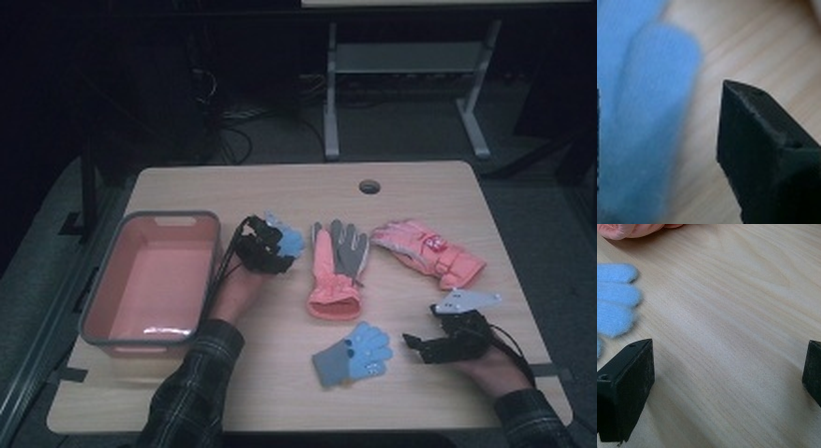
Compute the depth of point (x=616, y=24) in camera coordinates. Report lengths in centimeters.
13.1 cm

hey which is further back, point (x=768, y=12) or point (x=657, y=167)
point (x=768, y=12)

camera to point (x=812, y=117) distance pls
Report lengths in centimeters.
13.3 cm

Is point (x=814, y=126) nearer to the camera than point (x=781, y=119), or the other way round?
point (x=781, y=119)

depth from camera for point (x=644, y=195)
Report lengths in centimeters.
11.8 cm

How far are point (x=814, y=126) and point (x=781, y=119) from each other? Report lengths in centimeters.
5.1 cm

